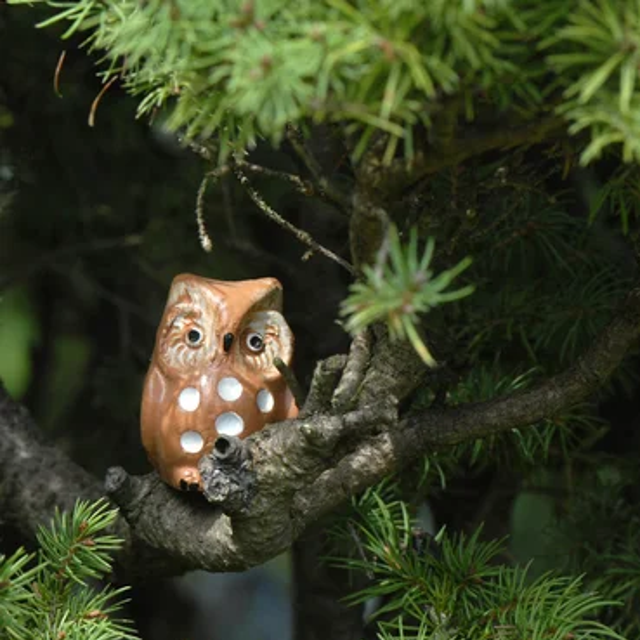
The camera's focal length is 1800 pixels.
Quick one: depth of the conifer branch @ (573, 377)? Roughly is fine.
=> 65 centimeters
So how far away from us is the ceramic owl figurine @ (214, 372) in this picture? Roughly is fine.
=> 67 centimeters
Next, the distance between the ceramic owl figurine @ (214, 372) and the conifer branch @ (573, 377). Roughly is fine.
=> 13 centimeters
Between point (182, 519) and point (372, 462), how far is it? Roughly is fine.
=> 8 centimeters
